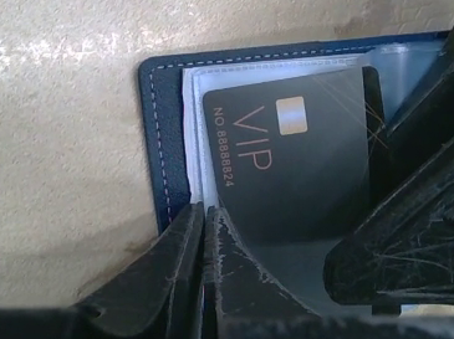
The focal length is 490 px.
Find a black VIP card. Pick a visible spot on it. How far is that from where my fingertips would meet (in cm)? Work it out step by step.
Where the fingertips would meet: pixel (203, 218), depth ≈ 14.8 cm
Black VIP card: pixel (287, 139), depth ≈ 15.3 cm
Forward = object depth − fingertip depth = 15.3 − 14.8 = 0.5 cm
Right of the fingertips ≈ 2.6 cm
Down from the fingertips ≈ -2.4 cm
Straight-line distance = √(forward² + right² + down²) = √(0.5² + 2.6² + (-2.4)²) = 3.6 cm
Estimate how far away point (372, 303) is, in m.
0.127
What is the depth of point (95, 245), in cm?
13.9
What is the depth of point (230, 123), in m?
0.149
